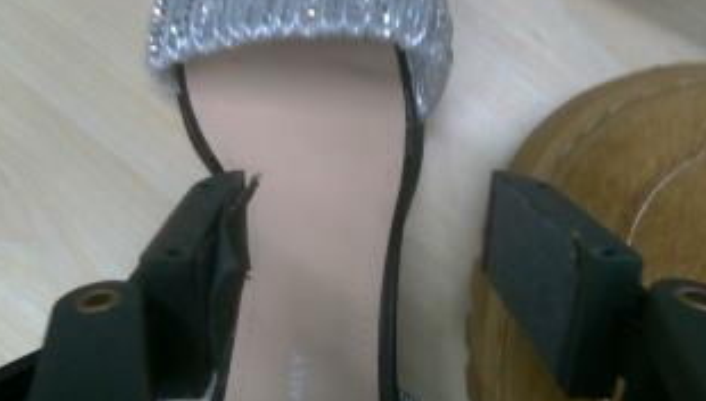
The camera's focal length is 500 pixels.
[request] What is the depth separation between the spot at <392, 92> and the spot at <48, 178>, the farther of the two? Measure in m.
[reply] Roughly 0.035 meters
[request] Which is closer to the camera if you compare the spot at <76, 324> and the sandal @ <315, 242>?
[reply] The spot at <76, 324>
[request] does the spot at <454, 342> exceed 0.08 meters in distance from the camera
Answer yes or no.
[reply] Yes
